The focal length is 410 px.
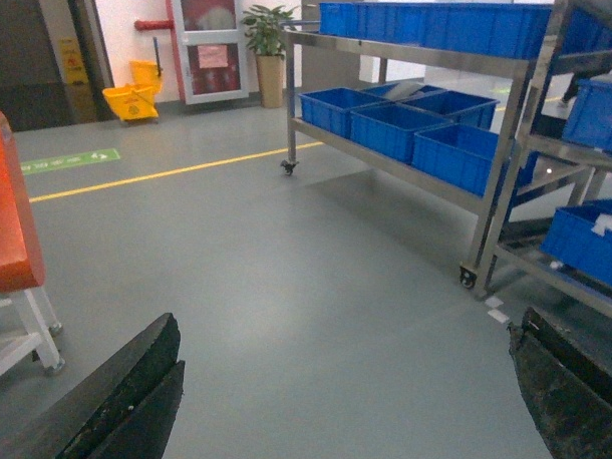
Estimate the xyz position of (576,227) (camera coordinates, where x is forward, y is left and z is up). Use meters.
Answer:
(1.332, -0.904, 0.005)

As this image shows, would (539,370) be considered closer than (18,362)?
Yes

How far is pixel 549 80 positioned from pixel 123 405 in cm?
143.7

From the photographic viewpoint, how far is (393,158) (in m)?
1.927

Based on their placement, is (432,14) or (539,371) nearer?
(539,371)

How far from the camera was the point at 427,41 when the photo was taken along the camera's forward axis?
62.61 inches

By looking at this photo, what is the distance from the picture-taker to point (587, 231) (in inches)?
51.36

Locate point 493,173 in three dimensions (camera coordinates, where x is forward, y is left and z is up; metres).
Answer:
(1.439, -0.669, 0.200)

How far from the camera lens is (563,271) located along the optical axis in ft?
4.630

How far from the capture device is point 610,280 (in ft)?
4.166

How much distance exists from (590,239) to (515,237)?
27.9 cm

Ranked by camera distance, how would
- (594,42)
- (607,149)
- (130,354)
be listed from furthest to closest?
(594,42), (607,149), (130,354)

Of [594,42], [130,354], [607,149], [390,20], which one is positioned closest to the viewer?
[130,354]

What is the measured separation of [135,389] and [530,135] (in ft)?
4.724

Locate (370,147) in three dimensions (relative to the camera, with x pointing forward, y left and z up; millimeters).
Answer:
(2060, -327, 415)

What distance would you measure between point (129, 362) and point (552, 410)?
0.295 ft

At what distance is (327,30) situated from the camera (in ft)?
7.646

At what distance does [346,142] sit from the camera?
7.126 ft

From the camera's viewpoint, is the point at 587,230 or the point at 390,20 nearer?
the point at 587,230

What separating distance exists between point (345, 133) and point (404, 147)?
0.454 m

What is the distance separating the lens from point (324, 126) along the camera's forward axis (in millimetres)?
2361

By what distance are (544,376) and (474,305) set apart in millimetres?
1642

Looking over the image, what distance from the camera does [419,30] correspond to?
1616 mm
